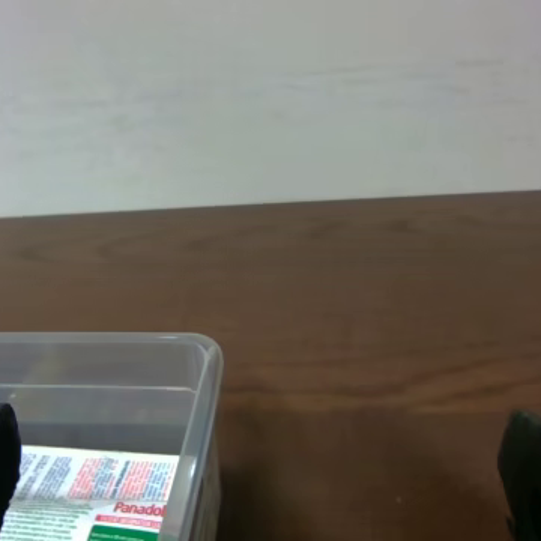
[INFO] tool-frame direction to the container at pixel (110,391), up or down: Down.
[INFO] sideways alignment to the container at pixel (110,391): Left 8.2 centimetres.
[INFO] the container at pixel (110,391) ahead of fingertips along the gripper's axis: 14.2 centimetres.
